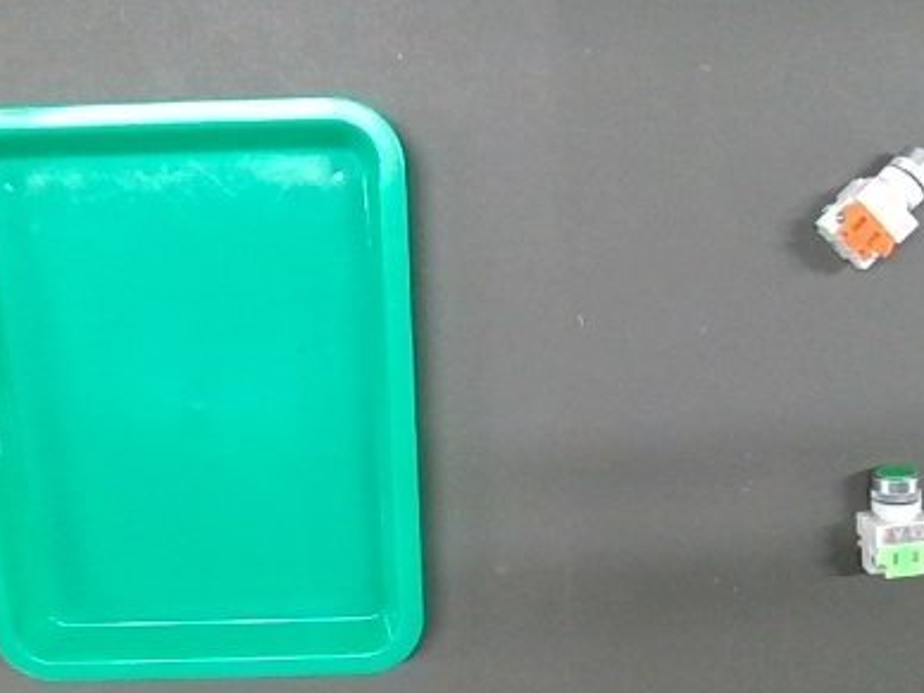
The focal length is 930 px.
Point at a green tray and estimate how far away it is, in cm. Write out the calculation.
Position in the image: (163, 382)
Endpoints: (158, 106), (180, 677)
Size in the image = √((180 − 158)² + (677 − 106)²) = 571 px
Actual size ≈ 33.2 cm
Distance = focal length × actual size / size in the image = 930 × 33.2 / 571 = 54.1 cm
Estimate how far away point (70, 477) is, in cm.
56.0
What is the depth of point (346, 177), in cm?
51.5
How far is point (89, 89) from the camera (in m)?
0.505
